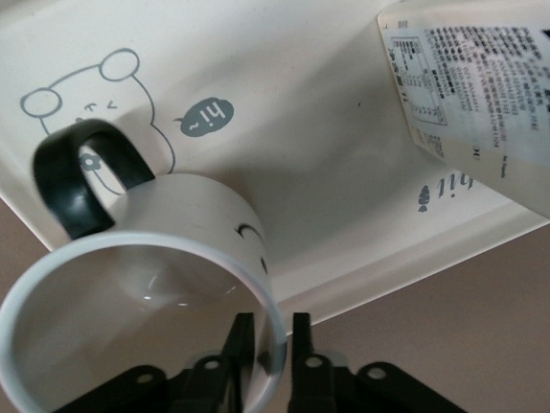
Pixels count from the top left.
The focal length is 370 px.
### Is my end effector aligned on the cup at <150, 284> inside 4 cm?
No.

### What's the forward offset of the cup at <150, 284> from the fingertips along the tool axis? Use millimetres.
About 41 mm.

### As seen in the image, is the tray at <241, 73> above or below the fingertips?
Above.

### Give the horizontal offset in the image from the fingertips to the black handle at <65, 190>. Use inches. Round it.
2 in left.

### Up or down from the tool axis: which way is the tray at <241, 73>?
Up.

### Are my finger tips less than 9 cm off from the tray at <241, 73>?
No.

